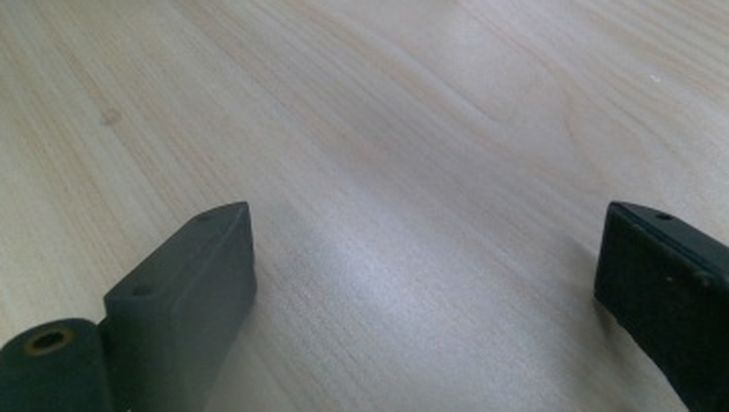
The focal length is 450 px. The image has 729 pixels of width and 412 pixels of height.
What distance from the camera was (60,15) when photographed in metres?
0.154

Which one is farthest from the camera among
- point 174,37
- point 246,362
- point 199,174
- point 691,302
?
point 174,37

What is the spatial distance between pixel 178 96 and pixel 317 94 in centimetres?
4.1

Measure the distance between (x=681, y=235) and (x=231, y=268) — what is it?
76 mm

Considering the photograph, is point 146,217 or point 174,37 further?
point 174,37

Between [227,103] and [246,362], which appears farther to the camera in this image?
[227,103]

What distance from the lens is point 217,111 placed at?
0.131 meters

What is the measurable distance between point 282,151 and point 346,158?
0.058 ft

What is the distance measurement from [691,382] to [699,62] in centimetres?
11.3

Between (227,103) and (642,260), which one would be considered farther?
(227,103)

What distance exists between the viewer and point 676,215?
0.108 m

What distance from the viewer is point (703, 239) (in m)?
0.067

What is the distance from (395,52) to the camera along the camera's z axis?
0.139 meters

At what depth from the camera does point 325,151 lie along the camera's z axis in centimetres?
12.2

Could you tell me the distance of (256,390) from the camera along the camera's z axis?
9.5cm

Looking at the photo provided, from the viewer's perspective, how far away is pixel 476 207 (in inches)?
4.42

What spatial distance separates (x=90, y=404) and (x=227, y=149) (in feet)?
0.274

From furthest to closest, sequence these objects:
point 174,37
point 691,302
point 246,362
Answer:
point 174,37, point 246,362, point 691,302

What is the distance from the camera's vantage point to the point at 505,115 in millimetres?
126

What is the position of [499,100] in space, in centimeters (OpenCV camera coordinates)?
(4.0, -3.1, 12.8)

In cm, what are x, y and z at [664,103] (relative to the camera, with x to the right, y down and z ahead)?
(8.8, -3.0, 12.5)

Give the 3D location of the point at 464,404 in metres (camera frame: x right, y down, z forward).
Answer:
(0.021, 0.041, 0.091)

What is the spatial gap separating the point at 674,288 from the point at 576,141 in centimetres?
6.3
